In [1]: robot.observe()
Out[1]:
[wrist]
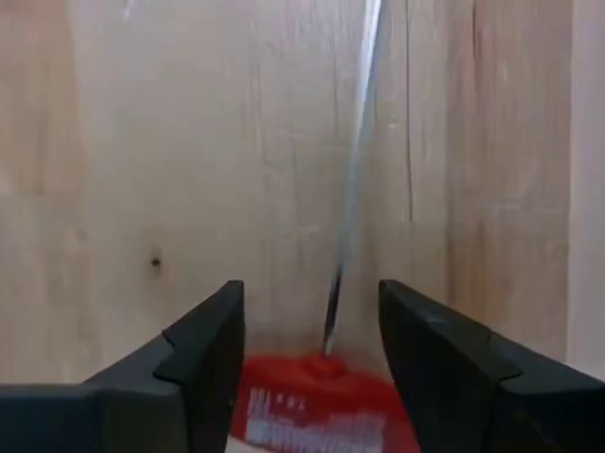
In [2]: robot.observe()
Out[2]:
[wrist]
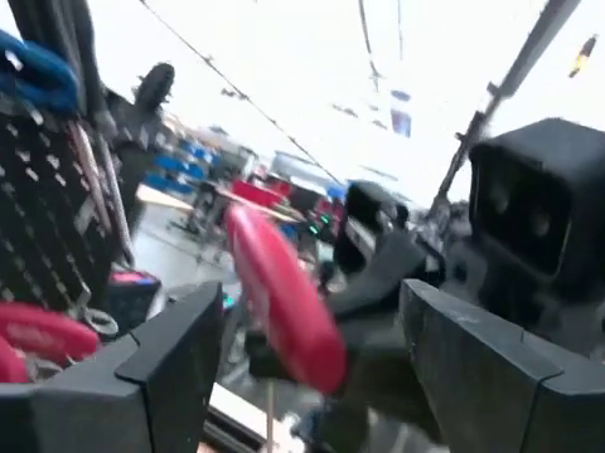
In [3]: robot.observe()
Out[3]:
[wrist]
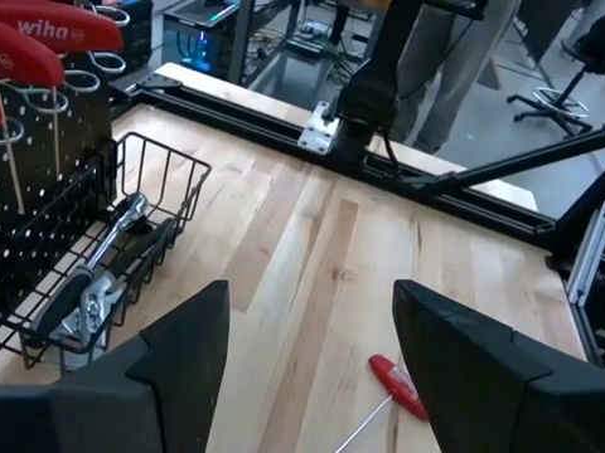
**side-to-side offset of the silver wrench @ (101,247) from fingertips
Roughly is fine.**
Left by 8 inches

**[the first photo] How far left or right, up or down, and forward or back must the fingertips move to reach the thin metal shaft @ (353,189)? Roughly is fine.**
Right by 0 inches, then up by 1 inch, then forward by 0 inches

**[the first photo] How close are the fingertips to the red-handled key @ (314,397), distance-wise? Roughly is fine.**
1 inch

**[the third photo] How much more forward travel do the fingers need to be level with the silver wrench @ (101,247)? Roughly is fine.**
11 inches

